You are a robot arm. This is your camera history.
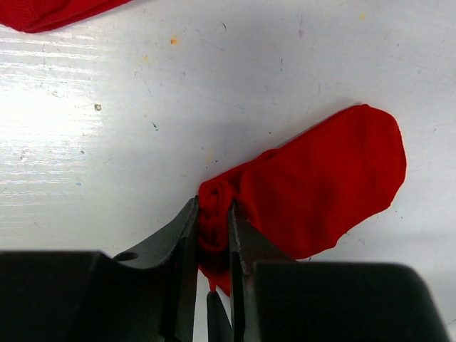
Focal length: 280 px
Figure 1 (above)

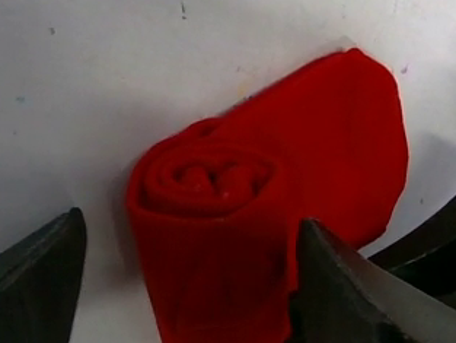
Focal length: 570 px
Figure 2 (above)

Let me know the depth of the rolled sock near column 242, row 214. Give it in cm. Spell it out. fourteen centimetres
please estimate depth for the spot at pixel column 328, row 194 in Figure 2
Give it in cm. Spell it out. twenty centimetres
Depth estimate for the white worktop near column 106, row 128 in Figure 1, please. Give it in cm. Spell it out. thirteen centimetres
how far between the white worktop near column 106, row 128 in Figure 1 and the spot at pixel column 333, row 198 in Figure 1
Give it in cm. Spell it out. thirteen centimetres
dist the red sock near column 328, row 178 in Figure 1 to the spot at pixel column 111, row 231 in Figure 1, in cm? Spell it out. thirteen centimetres
